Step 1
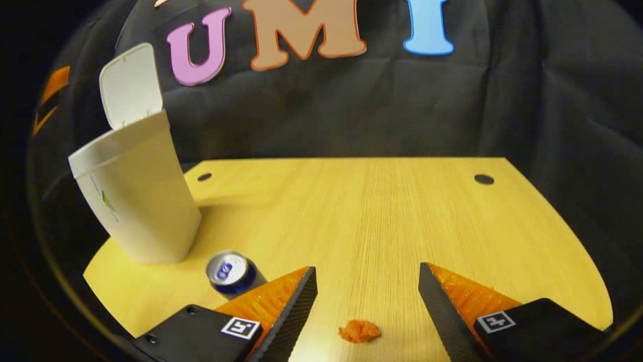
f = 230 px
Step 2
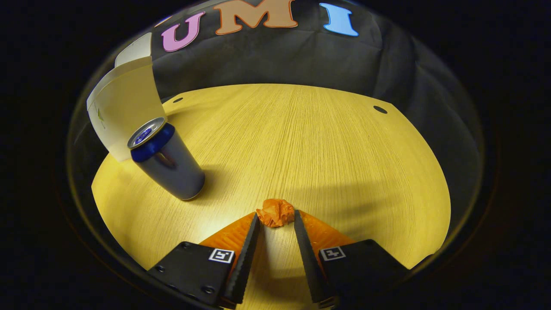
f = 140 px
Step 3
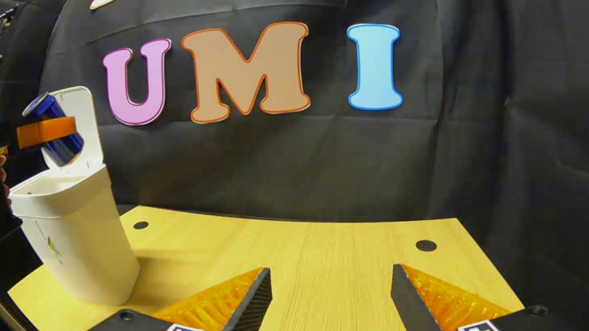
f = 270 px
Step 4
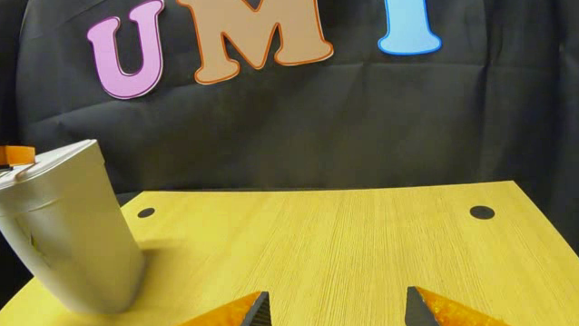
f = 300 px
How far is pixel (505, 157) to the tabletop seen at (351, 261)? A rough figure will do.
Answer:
Approximately 21 inches
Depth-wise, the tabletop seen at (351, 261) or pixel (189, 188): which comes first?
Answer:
The tabletop seen at (351, 261)
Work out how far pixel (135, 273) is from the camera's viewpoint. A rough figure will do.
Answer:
Approximately 18 inches
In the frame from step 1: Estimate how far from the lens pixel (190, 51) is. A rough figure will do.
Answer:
Approximately 23 inches
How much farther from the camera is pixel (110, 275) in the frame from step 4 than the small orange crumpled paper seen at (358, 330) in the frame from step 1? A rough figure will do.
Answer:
7 inches
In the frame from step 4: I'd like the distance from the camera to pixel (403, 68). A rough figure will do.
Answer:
Approximately 24 inches
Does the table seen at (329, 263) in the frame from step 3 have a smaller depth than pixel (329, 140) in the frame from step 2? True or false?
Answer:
False
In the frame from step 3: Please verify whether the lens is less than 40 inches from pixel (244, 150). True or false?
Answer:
True
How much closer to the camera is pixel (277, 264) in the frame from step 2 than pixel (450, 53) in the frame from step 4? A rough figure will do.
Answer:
18 inches
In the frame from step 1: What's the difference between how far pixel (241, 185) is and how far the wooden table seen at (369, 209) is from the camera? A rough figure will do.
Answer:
Approximately 6 inches
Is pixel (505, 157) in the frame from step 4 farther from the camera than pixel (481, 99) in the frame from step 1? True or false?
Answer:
True
